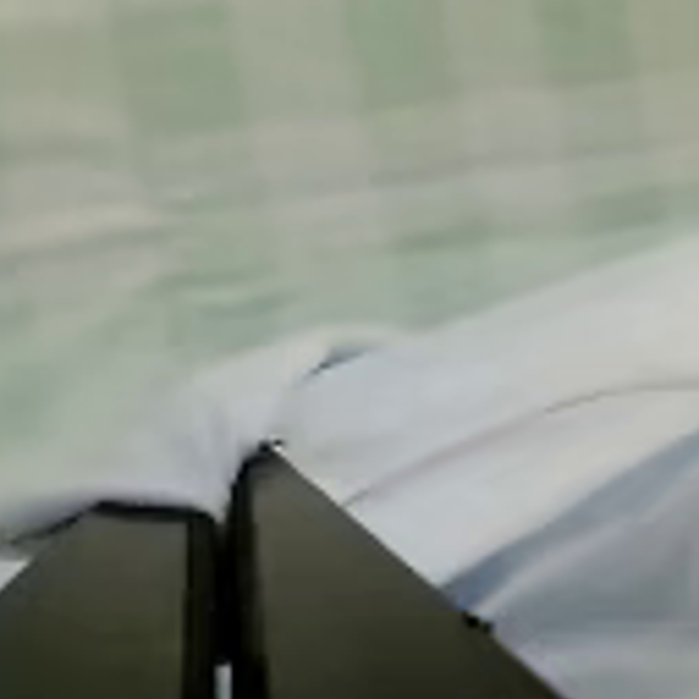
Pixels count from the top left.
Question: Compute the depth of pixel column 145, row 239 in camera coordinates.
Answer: That's 36.8cm.

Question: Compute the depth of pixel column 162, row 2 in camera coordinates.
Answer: That's 37.7cm.

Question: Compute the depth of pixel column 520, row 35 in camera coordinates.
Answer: That's 44.3cm.

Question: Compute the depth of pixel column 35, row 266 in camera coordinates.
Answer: That's 35.1cm.

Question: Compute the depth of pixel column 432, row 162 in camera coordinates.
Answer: That's 42.0cm.

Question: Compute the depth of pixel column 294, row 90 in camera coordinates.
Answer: That's 39.6cm.

